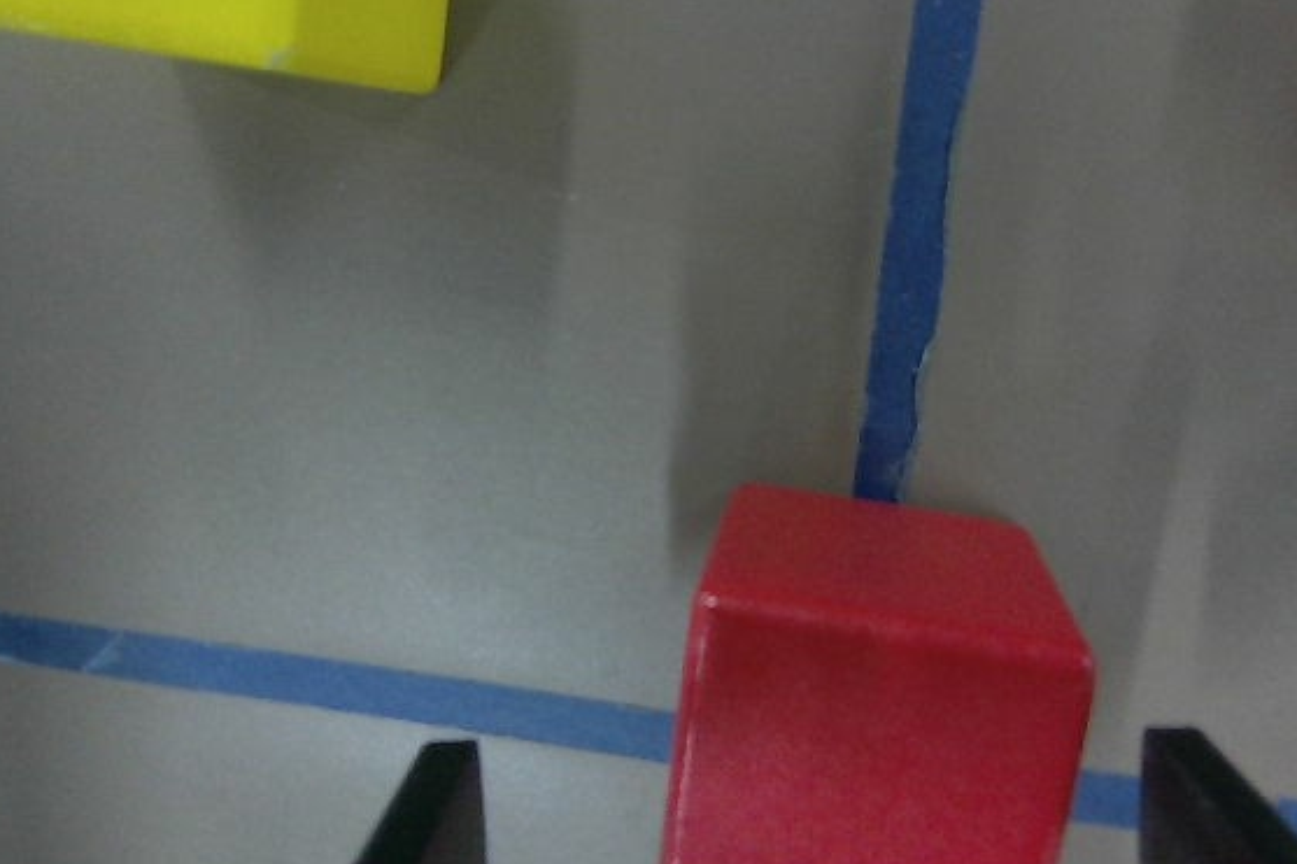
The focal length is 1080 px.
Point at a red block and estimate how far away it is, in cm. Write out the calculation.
Location: (888, 671)
Edges: (683, 702), (1078, 753)
Span in pixels = √((1078 − 683)² + (753 − 702)²) = 398 px
Real span ≈ 4.8 cm
Depth = focal length × real span ÷ span in pixels = 1080 × 4.8 ÷ 398 = 13.0 cm
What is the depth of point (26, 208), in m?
0.187
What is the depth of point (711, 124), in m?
0.170
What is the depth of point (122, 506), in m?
0.196
